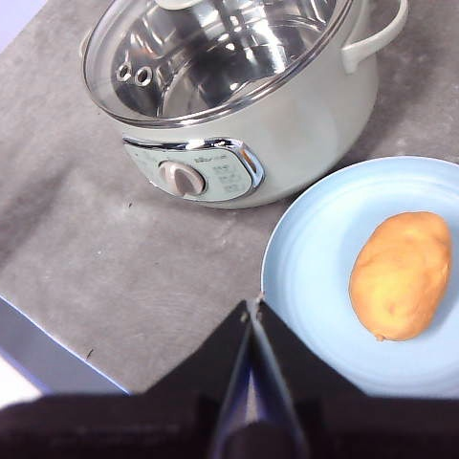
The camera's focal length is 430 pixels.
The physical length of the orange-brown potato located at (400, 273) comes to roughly 0.094 meters.
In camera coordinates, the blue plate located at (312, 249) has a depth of 0.373 meters.
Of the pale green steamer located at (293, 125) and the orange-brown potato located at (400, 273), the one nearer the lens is the orange-brown potato.
